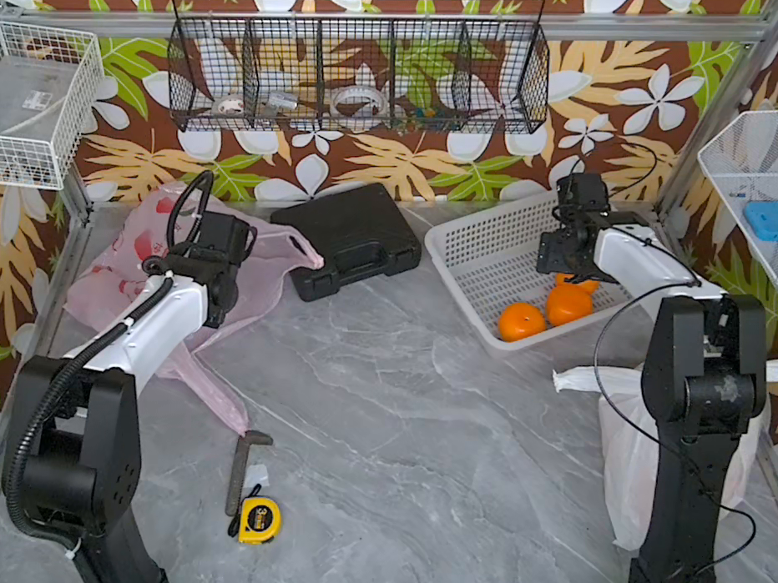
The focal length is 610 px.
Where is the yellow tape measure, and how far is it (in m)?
(260, 522), 0.823 m
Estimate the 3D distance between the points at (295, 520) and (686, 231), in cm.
93.5
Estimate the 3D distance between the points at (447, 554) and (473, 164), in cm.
70.4
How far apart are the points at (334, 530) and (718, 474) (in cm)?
47.8
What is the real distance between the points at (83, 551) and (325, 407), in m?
0.471
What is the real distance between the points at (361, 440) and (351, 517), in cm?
11.6
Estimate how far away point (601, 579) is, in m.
0.808
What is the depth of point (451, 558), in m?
0.820
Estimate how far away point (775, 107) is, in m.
0.960
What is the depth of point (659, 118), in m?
1.116
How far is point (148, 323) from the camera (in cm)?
57.8
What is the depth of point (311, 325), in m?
1.060
